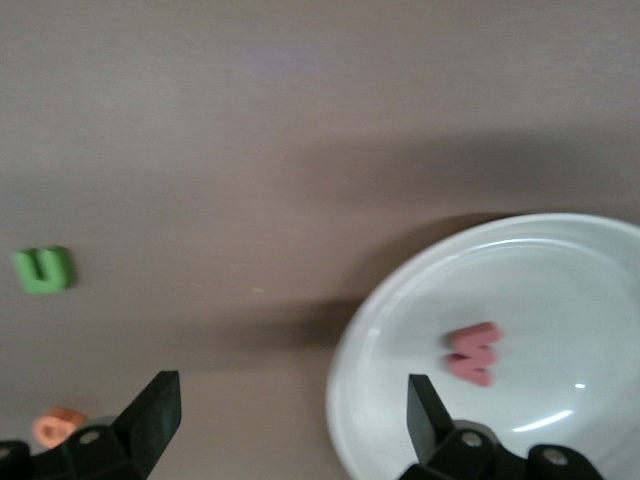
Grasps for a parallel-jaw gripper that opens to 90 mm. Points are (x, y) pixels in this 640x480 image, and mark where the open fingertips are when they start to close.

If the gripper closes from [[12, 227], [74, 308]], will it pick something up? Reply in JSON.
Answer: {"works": true}

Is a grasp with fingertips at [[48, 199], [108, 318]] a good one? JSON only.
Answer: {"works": false, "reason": "slips"}

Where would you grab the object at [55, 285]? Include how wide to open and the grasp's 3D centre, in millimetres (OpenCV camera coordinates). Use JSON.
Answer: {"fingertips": [[8, 271], [87, 264]], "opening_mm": 46, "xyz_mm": [-150, 14, 210]}

